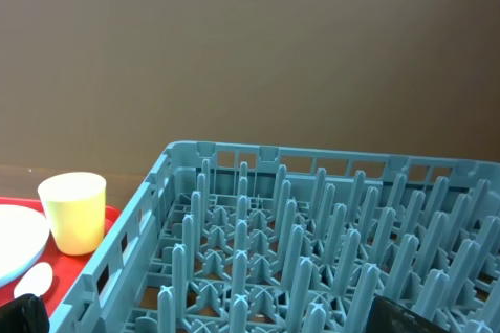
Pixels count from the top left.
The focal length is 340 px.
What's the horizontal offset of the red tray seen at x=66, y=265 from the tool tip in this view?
Left 159 millimetres.

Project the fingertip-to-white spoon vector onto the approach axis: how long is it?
200 millimetres.

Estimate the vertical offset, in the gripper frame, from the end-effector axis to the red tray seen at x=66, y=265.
Down 170 millimetres.

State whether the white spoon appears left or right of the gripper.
Left.

